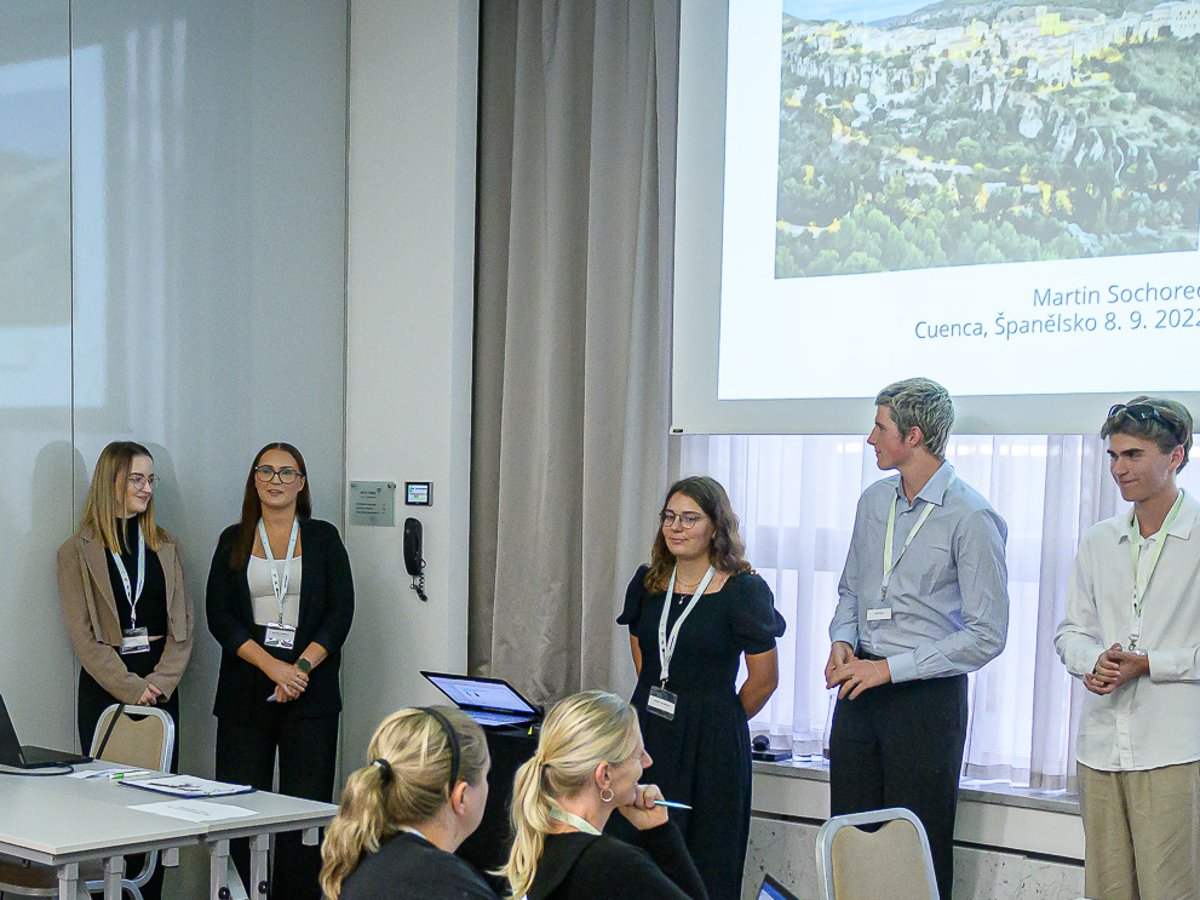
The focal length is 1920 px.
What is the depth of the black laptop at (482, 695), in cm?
574.6
